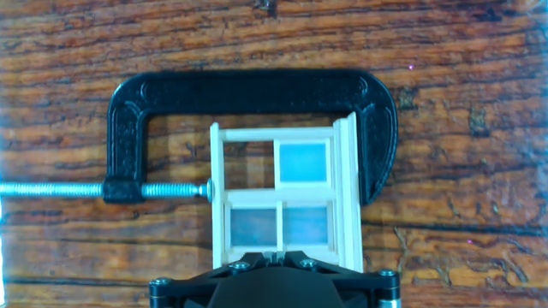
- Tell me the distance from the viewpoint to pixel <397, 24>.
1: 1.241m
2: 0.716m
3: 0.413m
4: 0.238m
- 3
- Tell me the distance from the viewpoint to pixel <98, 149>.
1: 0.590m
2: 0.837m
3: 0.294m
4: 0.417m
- 4
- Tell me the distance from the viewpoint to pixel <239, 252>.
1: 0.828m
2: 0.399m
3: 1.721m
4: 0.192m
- 2
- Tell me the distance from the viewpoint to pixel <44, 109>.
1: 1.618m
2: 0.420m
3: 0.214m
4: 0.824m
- 2
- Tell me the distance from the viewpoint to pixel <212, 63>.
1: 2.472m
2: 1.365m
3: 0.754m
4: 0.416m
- 4
